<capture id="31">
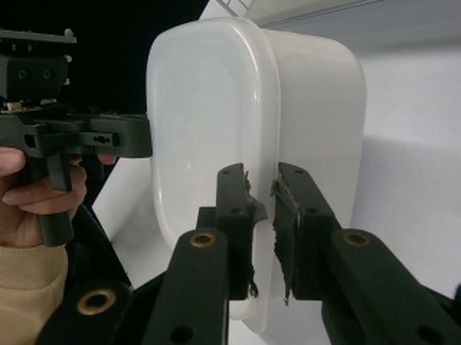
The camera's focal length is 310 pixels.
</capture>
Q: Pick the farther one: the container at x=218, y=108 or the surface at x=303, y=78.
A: The container at x=218, y=108.
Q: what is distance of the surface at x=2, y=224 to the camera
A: 9.6 in.
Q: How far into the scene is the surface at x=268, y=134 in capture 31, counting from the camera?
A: 4.1 in.
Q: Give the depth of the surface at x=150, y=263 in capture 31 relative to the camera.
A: 11.8 in.
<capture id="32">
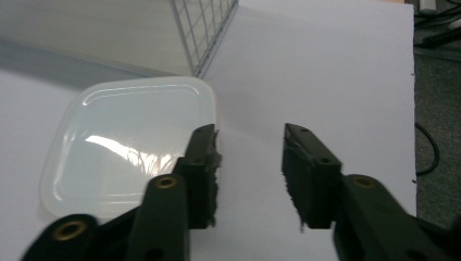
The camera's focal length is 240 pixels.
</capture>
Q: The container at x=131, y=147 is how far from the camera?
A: 7.0 in.
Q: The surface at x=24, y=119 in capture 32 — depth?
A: 10.7 in.
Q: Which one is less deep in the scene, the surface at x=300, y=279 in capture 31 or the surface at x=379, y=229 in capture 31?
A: The surface at x=300, y=279 in capture 31.
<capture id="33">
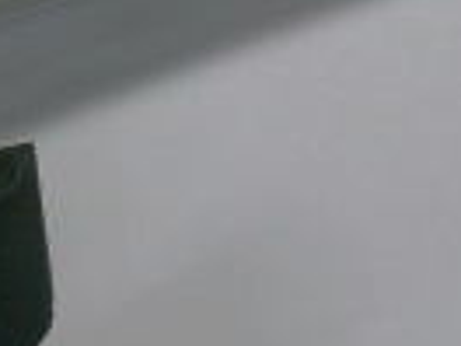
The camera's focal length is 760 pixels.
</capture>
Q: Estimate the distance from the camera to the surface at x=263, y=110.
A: 9.4 in.
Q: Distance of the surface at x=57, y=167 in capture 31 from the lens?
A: 7.8 in.
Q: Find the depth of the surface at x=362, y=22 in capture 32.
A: 12.1 in.
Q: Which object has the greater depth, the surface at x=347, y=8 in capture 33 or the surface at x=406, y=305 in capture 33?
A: The surface at x=347, y=8 in capture 33.
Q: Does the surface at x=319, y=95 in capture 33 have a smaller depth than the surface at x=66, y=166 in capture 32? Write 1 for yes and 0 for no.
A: 0
